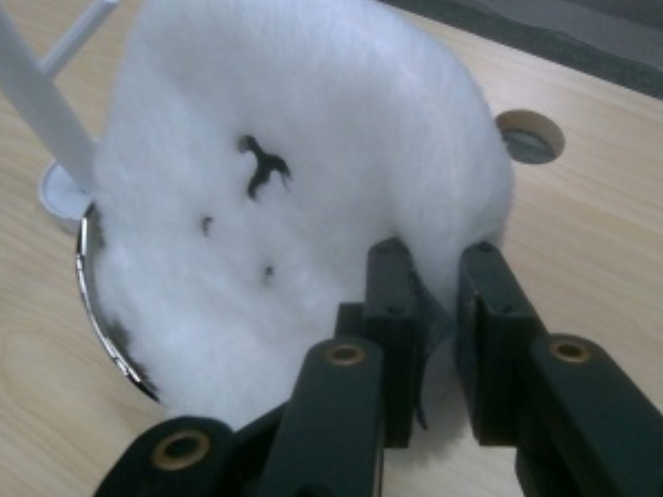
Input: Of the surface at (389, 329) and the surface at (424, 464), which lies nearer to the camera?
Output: surface at (389, 329)
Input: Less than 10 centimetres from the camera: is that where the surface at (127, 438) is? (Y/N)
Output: N
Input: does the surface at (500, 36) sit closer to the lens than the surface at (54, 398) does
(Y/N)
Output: N
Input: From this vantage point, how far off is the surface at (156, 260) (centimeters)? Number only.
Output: 15
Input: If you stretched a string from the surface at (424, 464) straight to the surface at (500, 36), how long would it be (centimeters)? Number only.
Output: 143
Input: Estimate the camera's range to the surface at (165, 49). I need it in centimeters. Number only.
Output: 12
